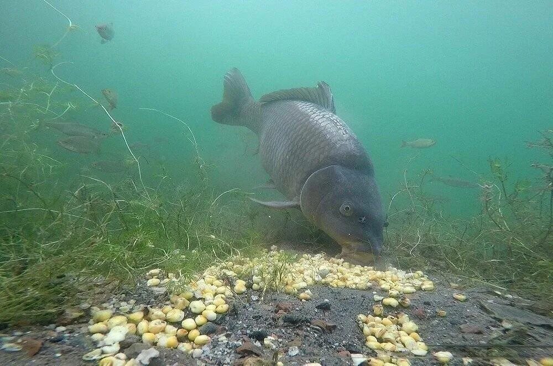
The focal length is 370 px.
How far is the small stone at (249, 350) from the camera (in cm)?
27.7
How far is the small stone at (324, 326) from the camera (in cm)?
31.7
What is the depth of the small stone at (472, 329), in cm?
32.9
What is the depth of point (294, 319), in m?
0.320
